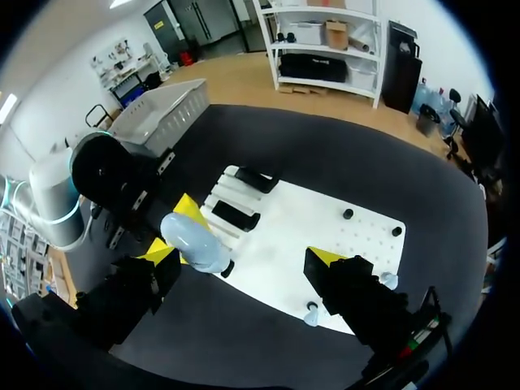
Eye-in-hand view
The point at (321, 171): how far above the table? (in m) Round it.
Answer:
0.00
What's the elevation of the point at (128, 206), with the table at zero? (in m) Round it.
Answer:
0.11
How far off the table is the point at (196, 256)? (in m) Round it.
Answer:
0.12
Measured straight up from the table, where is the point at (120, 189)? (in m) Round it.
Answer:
0.13
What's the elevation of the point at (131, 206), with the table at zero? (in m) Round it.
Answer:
0.11
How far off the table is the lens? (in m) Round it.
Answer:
0.22
